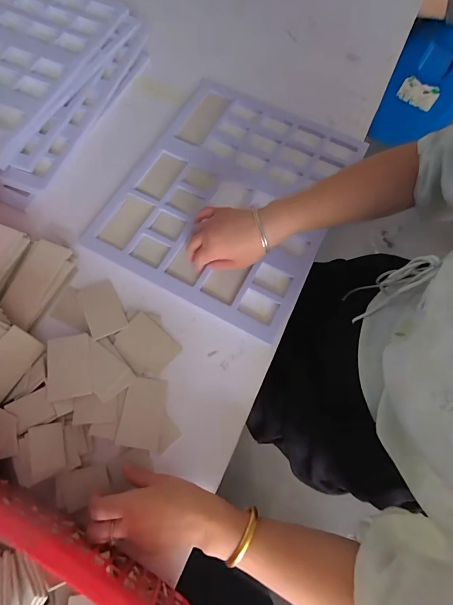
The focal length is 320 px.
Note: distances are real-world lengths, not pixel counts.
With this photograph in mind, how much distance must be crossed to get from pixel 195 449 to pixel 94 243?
1.148 ft

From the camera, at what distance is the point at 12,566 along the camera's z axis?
26.7 centimetres

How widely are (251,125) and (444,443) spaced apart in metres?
0.584

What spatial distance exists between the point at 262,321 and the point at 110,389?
0.235 metres

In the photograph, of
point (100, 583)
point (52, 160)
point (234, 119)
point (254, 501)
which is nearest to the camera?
point (100, 583)

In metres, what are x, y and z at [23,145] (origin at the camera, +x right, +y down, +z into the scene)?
(-0.342, -0.265, 0.518)

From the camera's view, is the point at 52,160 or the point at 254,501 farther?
the point at 254,501

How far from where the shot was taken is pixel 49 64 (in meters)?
0.552

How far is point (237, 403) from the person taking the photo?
0.450 m

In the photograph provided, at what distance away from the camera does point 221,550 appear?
1.101 ft

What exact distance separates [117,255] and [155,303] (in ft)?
0.333

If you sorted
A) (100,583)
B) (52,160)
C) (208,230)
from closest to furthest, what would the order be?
(100,583) < (208,230) < (52,160)

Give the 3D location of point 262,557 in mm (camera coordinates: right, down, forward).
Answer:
(36, 261, 329)

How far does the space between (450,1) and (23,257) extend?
1.422 meters

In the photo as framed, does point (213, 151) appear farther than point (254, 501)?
No

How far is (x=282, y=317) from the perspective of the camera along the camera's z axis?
0.484 m

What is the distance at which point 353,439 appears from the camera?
18.43 inches

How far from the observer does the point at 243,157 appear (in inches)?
22.80

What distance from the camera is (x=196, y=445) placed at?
42.7cm

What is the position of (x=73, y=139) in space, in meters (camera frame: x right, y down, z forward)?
(-0.275, -0.293, 0.556)

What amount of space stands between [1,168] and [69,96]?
0.181 m

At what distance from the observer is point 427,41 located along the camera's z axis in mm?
1098
